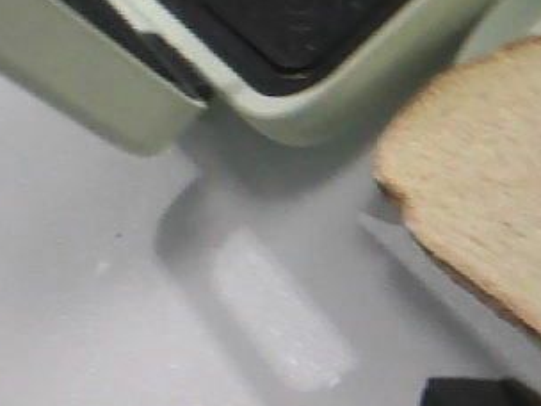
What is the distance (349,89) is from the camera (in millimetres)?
344

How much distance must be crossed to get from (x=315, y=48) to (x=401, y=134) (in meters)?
0.05

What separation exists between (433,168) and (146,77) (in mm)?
110

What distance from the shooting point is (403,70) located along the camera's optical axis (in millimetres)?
355

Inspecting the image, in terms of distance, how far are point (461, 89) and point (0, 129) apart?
315 millimetres

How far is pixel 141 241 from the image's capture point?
430 millimetres

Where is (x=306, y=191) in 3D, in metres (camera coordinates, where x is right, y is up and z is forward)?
(0.016, 0.005, 0.395)

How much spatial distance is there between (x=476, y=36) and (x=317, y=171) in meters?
0.09

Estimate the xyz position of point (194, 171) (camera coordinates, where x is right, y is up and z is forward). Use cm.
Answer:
(-3.8, 1.6, 43.6)

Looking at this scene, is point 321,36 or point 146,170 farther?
point 146,170

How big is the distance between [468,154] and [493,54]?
1.92 inches

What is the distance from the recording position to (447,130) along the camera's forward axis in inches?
13.21

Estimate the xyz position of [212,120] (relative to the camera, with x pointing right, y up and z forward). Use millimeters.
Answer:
(-30, 43, 448)

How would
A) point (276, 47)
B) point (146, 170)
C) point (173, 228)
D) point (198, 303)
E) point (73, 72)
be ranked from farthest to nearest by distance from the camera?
point (146, 170) > point (173, 228) > point (198, 303) > point (276, 47) > point (73, 72)

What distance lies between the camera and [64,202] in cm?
47.5

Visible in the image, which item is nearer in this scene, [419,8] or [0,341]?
[419,8]

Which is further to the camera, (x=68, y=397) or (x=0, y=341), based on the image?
(x=0, y=341)

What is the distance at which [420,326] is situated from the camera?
0.34 meters

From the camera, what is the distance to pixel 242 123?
17.16 inches

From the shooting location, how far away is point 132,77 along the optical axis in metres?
0.29

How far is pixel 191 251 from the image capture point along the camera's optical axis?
41.0 centimetres

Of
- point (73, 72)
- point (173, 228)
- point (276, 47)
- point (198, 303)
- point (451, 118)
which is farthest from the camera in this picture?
point (173, 228)

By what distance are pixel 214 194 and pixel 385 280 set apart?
106 mm
